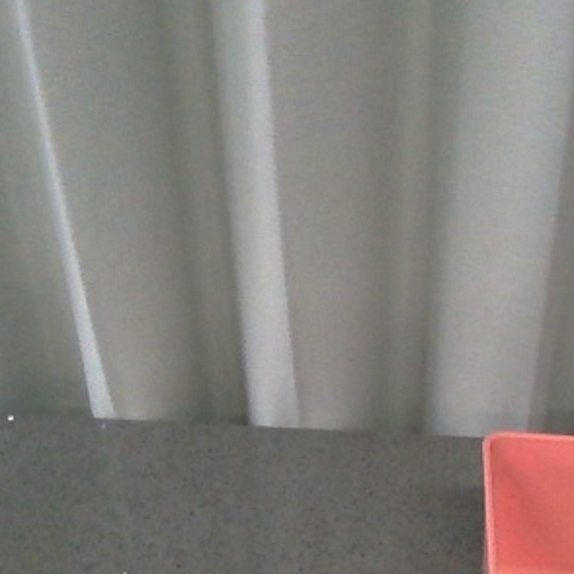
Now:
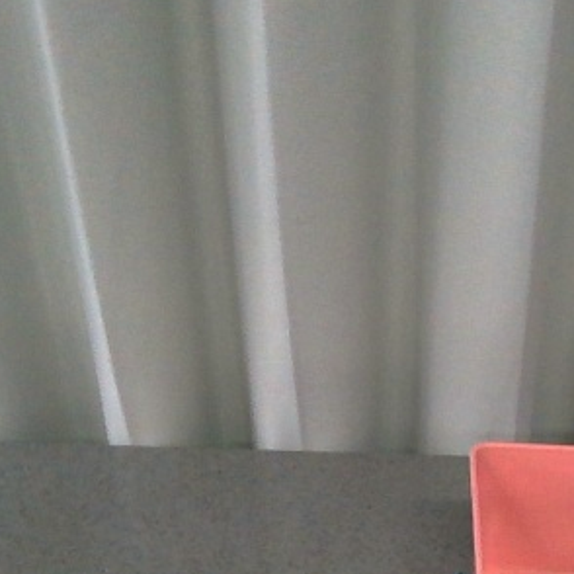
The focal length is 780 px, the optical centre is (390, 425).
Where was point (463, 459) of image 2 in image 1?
[474, 444]
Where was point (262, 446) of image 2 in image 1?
[257, 421]
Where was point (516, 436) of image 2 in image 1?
[530, 417]
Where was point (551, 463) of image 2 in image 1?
[572, 456]
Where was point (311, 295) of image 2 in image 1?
[311, 262]
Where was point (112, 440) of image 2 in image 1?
[95, 412]
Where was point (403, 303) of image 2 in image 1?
[411, 272]
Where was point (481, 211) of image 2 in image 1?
[500, 172]
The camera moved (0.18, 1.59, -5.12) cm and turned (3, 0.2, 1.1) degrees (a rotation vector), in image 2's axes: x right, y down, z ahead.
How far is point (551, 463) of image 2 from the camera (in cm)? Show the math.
In image 1: (572, 456)
Lens distortion: small
Corrected for the turn = (572, 456) rotated by (-3, -0.2, -1.1) degrees = (571, 493)
Shift in y = 493 - 463 = 30 px
Pixels from centre = 493 - 425 = 68 px
Depth = (focal length · move down - pixels from centre · move ahead) / shift = (780 · 1.59 - 68 · (-5.12)) / 30 = (1240.2 - (-348.16)) / 30 = 1588.36 / 30 = 52.9 cm
